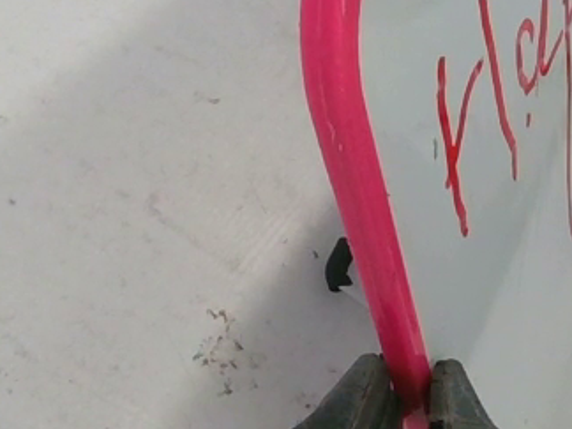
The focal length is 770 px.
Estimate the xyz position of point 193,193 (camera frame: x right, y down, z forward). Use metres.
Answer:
(-0.039, -0.009, 0.358)

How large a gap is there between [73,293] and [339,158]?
236 mm

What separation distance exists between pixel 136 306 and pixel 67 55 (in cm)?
12.3

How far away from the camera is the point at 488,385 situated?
16.9 centimetres

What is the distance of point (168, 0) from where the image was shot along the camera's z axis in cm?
40.3

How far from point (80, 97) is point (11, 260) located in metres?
0.083

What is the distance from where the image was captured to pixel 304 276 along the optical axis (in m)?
0.353

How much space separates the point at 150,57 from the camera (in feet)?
1.265

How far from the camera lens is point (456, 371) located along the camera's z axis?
0.411 ft

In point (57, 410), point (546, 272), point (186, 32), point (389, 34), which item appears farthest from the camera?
point (186, 32)

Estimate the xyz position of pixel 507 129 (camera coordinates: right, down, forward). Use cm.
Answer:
(4.5, -1.7, 15.3)

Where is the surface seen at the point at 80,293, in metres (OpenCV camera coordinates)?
(-0.080, 0.033, 0.324)

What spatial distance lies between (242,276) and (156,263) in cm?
3.6

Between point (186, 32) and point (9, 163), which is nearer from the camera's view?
point (9, 163)

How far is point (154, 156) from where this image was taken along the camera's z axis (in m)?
0.361

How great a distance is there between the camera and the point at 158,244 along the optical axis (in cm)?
34.2

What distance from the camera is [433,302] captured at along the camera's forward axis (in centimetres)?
13.6

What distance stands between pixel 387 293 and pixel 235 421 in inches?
8.21

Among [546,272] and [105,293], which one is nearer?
[546,272]

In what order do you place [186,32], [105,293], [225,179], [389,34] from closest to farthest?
[389,34]
[105,293]
[225,179]
[186,32]

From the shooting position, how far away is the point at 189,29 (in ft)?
1.310

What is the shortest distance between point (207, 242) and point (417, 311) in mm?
225

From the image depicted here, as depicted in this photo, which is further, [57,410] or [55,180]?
[55,180]
